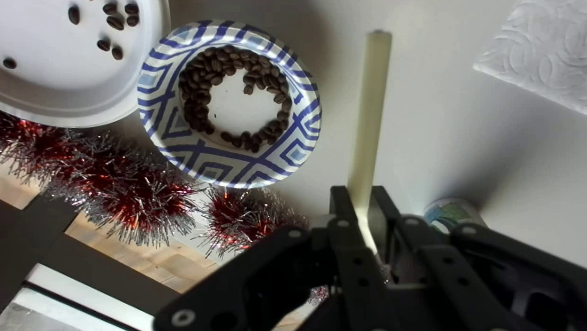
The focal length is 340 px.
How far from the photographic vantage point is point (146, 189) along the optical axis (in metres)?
0.328

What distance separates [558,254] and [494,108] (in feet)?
0.784

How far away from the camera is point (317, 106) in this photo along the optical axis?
0.886ft

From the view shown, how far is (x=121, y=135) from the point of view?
0.336 m

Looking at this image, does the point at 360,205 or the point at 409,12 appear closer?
the point at 360,205

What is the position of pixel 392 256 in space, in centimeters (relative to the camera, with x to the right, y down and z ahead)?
(3.9, 3.5, 13.3)

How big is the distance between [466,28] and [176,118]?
24.9 cm

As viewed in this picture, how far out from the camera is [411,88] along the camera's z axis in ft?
0.978

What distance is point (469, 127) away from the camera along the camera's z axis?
31.7cm

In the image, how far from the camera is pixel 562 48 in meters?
0.268

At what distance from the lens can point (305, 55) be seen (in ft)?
0.942

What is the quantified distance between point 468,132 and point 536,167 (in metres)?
0.085

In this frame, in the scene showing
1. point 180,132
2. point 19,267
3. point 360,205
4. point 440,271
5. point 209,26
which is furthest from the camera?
point 19,267

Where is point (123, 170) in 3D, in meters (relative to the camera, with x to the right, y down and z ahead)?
(-0.161, 0.005, 0.328)

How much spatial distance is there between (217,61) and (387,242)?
20.7cm

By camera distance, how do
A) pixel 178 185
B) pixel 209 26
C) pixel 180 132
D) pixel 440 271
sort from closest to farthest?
pixel 440 271 < pixel 209 26 < pixel 180 132 < pixel 178 185

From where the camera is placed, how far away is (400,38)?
273 mm

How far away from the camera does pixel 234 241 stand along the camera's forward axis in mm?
370

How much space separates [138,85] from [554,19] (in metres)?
0.319

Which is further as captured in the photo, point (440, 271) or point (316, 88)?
point (316, 88)

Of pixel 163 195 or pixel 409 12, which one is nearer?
pixel 409 12

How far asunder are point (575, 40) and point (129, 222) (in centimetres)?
40.8

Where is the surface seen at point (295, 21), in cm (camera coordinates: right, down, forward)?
(0.2, -11.3, 27.1)
